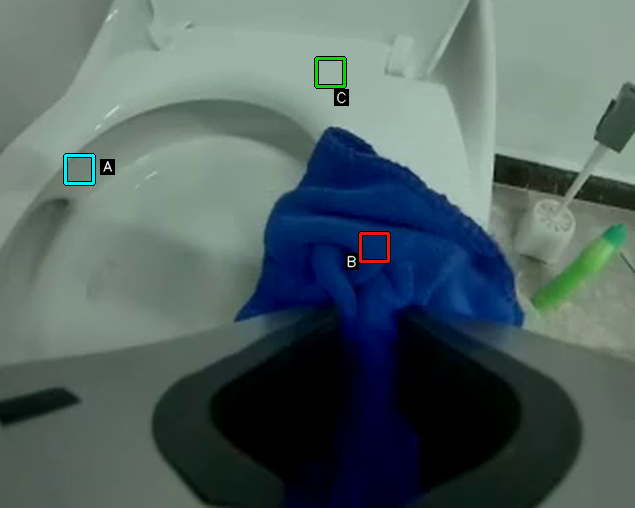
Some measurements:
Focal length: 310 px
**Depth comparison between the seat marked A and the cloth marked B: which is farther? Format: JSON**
{"estimate": "seat"}

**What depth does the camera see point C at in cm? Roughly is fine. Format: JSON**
{"estimate_cm": 22}

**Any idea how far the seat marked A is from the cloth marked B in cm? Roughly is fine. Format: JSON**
{"estimate_cm": 29}

